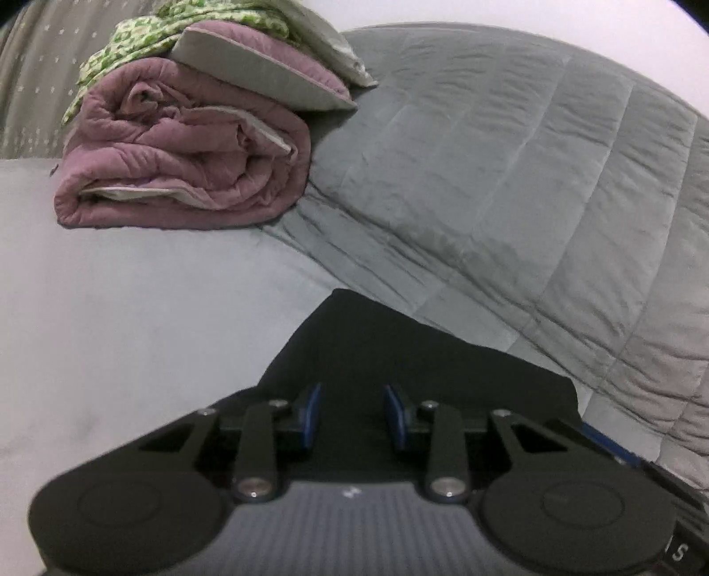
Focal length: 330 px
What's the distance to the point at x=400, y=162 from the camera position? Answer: 0.560 meters
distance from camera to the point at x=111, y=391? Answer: 0.196 meters
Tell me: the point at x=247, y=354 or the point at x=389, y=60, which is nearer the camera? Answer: the point at x=247, y=354
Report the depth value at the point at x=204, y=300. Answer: 0.356 meters
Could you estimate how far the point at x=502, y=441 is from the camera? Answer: 0.074 meters
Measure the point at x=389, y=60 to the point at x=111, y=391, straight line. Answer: 0.850 meters
